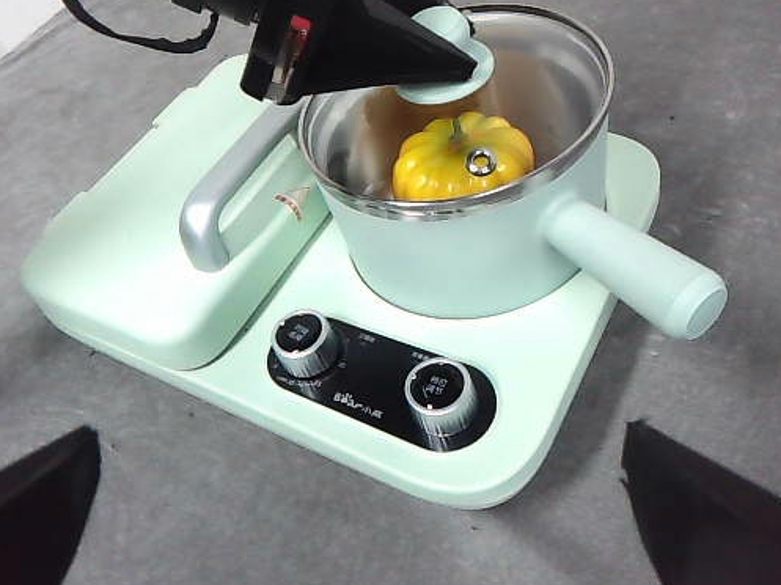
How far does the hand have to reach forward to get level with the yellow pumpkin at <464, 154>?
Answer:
0.280m
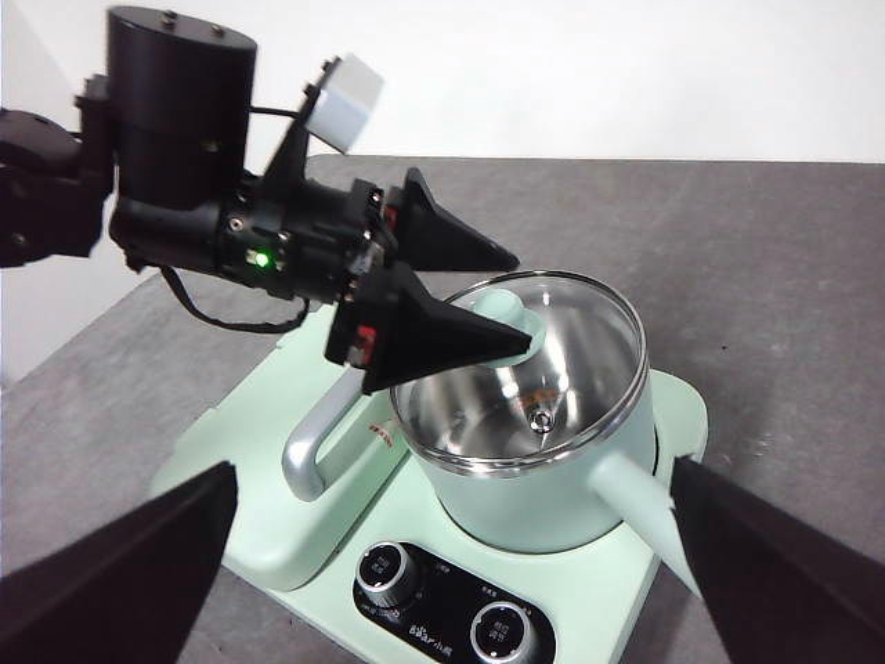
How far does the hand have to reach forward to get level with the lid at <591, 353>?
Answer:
0.245m
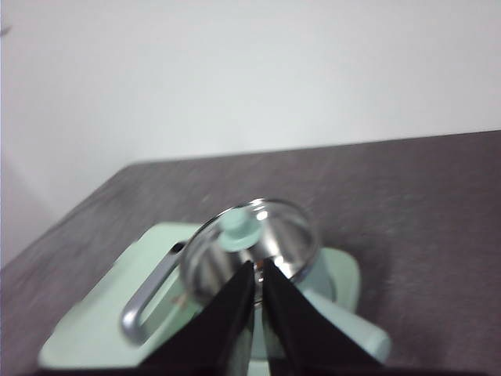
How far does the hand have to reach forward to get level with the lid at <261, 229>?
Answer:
0.228m
